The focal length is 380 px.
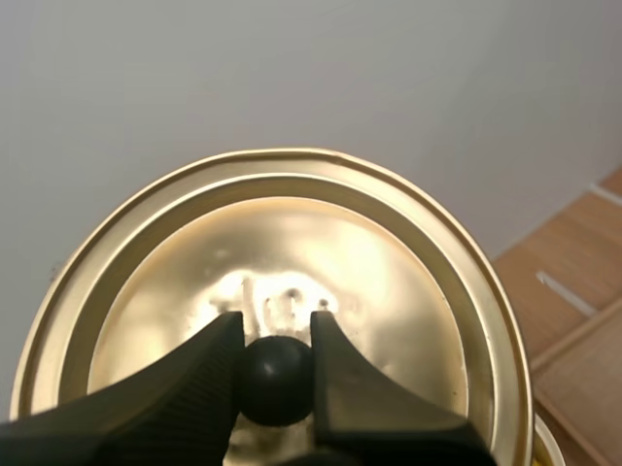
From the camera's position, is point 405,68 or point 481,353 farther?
point 405,68

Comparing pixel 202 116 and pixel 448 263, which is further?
pixel 202 116

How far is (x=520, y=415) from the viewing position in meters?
0.122

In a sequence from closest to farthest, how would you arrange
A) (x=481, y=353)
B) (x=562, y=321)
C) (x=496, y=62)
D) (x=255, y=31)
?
(x=481, y=353) → (x=255, y=31) → (x=496, y=62) → (x=562, y=321)

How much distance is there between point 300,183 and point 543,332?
1.661 ft

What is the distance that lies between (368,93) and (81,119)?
21.6cm

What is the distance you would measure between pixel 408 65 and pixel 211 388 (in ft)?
1.003

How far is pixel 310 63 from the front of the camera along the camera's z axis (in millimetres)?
286

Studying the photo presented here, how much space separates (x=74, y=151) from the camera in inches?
10.22

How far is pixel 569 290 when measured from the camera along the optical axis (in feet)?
1.747

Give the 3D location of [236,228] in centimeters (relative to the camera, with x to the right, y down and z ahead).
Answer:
(-3.1, 0.0, 15.0)

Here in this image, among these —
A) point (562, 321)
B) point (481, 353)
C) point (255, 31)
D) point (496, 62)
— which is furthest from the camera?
point (562, 321)

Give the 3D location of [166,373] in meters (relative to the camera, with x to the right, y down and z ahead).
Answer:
(-0.032, 0.031, 0.080)

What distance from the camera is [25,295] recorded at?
298 mm

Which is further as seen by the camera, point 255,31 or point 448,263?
point 255,31

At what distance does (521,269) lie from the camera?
584mm

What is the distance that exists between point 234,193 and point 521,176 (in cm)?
41.9

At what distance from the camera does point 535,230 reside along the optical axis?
2.021ft

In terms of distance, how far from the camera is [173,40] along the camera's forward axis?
0.813ft

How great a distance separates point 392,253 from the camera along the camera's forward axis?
0.485ft

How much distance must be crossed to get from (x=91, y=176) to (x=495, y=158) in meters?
0.393

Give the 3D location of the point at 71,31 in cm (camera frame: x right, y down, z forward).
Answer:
(-14.7, -11.8, 22.6)

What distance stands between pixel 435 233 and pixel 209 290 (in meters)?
0.088
